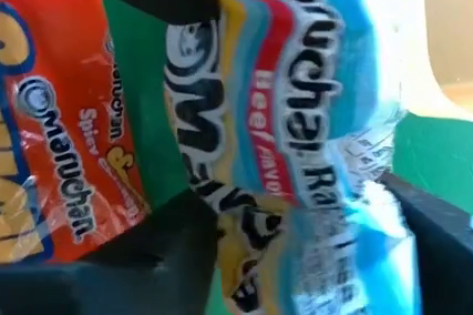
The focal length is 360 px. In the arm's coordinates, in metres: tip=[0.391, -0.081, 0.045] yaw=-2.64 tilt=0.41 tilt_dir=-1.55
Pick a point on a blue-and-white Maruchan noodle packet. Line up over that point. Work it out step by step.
Blue-and-white Maruchan noodle packet: pixel (286, 98)
Going straight down, the gripper lands at: (308, 193)
Offset right in the image ≈ -0.017 m
Offset up in the image ≈ 0.024 m
Image right, in the arm's axes = (cos(yaw), sin(yaw)) = (cos(-2.64), sin(-2.64)) = (-0.877, -0.481)
Image up, in the arm's axes = (-sin(yaw), cos(yaw)) = (0.481, -0.877)
Move = offset right * image right + offset up * image up = -0.017 * (-0.877, -0.481) + 0.024 * (0.481, -0.877) = (0.026, -0.013) m
Goal = tip + move = (0.391, -0.081) + (0.026, -0.013) = (0.417, -0.094) m
Length of the move = sqrt(0.026^2 + (-0.013)^2) = 0.029 m
Lined up to begin with (within 0.02 m)? 0.029 >= 0.02, so no
